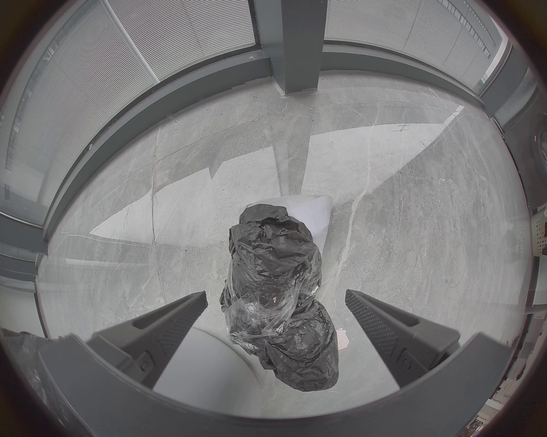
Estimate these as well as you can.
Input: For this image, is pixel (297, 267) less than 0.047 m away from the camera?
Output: nope
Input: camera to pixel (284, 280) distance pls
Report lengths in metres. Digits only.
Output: 0.088
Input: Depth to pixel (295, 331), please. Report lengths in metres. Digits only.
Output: 0.086
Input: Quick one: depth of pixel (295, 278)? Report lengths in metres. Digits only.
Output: 0.092
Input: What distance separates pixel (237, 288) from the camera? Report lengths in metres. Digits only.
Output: 0.092
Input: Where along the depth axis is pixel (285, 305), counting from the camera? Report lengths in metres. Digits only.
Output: 0.086
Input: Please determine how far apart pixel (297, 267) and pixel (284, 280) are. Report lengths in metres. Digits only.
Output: 0.013
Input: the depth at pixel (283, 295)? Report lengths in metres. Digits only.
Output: 0.087
